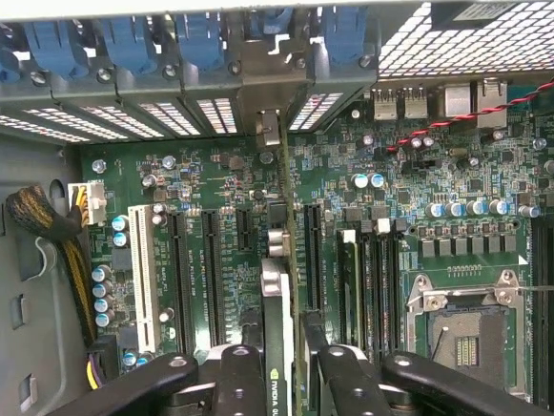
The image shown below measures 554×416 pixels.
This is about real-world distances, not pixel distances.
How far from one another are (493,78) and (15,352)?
0.888 ft

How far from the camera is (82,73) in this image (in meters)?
0.110

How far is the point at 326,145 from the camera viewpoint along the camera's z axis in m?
0.229

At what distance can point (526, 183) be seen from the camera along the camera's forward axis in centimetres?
23.8

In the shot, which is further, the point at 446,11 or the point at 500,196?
the point at 500,196

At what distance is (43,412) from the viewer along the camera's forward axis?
0.586ft

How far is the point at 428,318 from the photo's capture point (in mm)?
236

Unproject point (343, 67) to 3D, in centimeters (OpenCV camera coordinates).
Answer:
(2.1, -4.4, 11.9)

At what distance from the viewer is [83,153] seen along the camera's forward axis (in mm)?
220

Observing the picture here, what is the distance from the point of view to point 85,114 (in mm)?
139

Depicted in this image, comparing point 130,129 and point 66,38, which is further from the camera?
point 130,129

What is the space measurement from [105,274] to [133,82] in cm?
14.1

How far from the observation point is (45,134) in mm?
173

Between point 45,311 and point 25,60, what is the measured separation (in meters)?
0.130

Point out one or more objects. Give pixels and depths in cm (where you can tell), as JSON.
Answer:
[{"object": "gpu", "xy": [278, 301]}, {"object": "motherboard", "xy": [219, 172], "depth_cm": 22.6}, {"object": "empty CPU socket", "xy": [461, 335], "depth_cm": 23.8}]

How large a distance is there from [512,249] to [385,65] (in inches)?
5.76

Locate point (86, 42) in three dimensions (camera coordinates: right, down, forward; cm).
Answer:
(-5.7, -4.9, 10.9)

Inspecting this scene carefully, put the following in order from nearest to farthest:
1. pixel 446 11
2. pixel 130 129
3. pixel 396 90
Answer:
1. pixel 446 11
2. pixel 130 129
3. pixel 396 90
